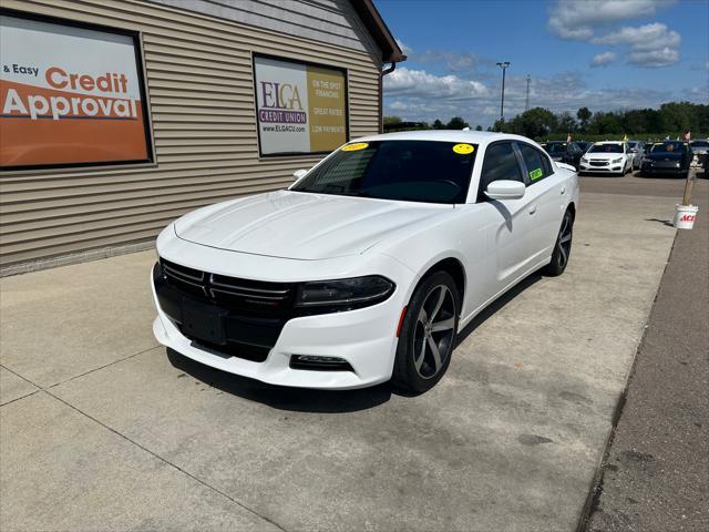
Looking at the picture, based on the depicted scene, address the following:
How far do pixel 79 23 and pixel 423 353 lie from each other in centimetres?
587

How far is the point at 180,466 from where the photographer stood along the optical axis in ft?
7.97

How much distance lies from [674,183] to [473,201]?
1852cm

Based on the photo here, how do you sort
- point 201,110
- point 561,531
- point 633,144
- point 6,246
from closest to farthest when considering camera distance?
point 561,531, point 6,246, point 201,110, point 633,144

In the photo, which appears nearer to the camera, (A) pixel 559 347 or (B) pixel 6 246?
(A) pixel 559 347

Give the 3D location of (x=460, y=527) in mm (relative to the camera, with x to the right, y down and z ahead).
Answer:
(423, 1043, 2033)

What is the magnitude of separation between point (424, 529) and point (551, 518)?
0.53 m

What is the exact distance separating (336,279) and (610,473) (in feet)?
5.15

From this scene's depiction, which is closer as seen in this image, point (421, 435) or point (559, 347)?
point (421, 435)

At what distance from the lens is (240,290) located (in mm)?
2598

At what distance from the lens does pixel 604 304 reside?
15.6 ft

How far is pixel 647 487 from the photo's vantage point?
2277mm

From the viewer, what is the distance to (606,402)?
2979 millimetres

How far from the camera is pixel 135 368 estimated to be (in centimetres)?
344

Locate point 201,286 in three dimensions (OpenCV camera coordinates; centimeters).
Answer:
(-83, 11, 275)

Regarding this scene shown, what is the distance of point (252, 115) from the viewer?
8.48 m

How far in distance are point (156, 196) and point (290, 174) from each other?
2884 millimetres

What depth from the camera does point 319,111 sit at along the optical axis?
9.93m

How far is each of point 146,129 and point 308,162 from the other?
137 inches

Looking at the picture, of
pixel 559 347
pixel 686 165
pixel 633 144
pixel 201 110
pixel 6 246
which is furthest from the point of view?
pixel 633 144

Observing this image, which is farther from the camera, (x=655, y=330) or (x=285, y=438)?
(x=655, y=330)

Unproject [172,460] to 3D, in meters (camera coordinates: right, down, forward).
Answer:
(-0.88, 0.94, 2.47)

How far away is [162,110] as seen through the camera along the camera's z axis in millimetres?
7078
